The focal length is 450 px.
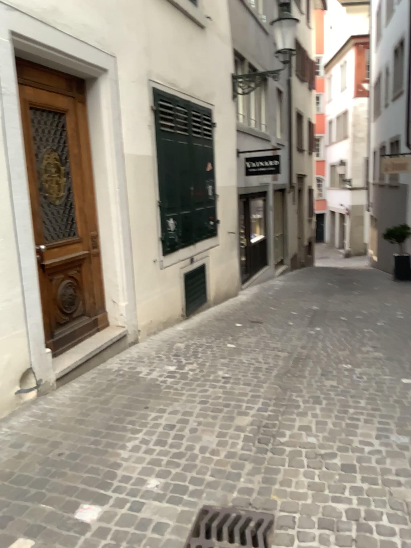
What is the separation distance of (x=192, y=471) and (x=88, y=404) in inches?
47.3

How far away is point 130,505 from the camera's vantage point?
233 cm

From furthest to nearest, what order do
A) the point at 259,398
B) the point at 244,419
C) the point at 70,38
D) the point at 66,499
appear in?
1. the point at 70,38
2. the point at 259,398
3. the point at 244,419
4. the point at 66,499

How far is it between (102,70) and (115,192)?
3.86ft

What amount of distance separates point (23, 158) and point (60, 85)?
3.85 feet

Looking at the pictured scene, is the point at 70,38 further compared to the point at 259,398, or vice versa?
the point at 70,38

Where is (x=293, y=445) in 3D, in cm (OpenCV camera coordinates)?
(54, 108, 281)

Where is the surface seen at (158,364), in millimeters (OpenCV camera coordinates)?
(-466, 890, 4391)

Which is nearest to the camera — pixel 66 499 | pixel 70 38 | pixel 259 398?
pixel 66 499

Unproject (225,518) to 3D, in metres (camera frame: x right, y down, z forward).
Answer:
(0.09, 1.22, 2.24)

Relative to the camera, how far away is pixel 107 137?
4.61m

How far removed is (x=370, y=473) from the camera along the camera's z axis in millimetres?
2469

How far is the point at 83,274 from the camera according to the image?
4582 mm

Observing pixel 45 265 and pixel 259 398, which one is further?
pixel 45 265

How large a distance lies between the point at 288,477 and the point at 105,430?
4.22 feet

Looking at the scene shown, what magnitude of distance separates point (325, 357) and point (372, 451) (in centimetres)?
183

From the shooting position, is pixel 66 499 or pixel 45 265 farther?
pixel 45 265

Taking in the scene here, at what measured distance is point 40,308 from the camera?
3920 mm

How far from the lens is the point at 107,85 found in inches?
179

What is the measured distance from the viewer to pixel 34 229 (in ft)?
12.3

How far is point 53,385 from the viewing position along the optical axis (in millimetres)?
3752

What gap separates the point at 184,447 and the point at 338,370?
1.84 metres

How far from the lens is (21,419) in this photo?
10.6 feet
